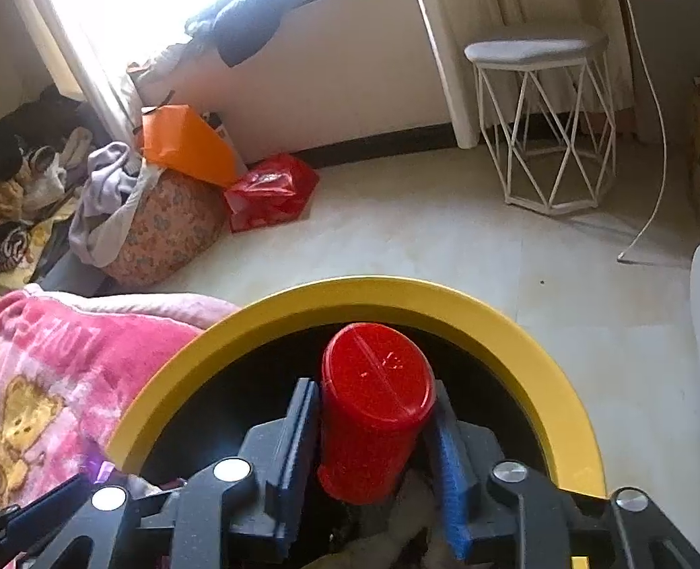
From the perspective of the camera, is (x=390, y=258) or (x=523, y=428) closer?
(x=523, y=428)

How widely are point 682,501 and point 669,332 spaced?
1.092ft

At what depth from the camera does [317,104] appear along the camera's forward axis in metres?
1.424

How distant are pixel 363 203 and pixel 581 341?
844mm

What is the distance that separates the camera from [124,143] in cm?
143.7

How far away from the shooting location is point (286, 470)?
8.1 centimetres

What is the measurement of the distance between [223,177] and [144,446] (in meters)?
1.443

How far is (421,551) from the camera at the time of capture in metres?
0.288

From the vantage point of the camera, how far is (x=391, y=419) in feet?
0.313

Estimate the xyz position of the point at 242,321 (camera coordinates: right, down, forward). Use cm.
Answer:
(-7.0, 2.4, 26.2)

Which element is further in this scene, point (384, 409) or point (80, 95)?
point (80, 95)

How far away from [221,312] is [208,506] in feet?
0.982

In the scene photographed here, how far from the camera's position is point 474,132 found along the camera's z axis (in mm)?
1041

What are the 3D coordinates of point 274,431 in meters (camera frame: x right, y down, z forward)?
(-0.019, 0.036, 0.096)

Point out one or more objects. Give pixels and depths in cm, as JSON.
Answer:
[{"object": "red canister", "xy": [374, 415], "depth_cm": 9.6}, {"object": "floor", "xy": [441, 240], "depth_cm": 106.7}]

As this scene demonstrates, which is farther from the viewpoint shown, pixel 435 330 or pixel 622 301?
pixel 622 301

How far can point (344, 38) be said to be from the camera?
1193 millimetres

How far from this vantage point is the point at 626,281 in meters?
0.734
